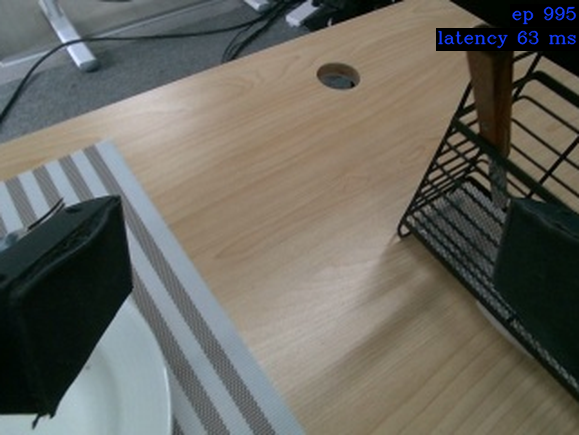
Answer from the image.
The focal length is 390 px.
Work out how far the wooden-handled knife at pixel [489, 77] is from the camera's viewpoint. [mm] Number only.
155
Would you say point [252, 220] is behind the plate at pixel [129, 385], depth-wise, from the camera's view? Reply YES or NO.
YES
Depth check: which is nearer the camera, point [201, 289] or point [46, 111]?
point [201, 289]
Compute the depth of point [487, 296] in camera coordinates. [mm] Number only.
287
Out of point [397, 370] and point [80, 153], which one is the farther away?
point [80, 153]
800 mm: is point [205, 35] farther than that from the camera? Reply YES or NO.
YES
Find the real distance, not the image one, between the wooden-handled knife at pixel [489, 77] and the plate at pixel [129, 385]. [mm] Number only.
237
